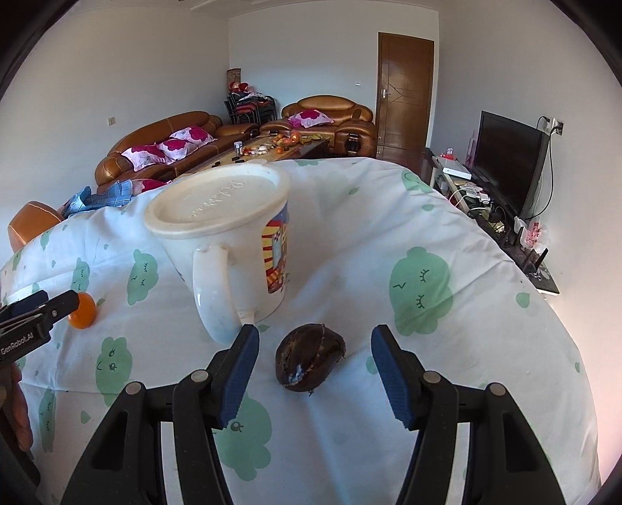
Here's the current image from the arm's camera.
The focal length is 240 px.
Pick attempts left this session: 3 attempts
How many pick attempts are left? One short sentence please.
There are 3 attempts left.
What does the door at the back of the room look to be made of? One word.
Wood
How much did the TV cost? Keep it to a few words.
Can't tell from the photo.
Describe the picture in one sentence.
A black gripper is open around a dark brown, roundish item on a white cloth with green cartoon prints, next to a mug, with a living room behind.
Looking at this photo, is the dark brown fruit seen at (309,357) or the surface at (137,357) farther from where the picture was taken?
the surface at (137,357)
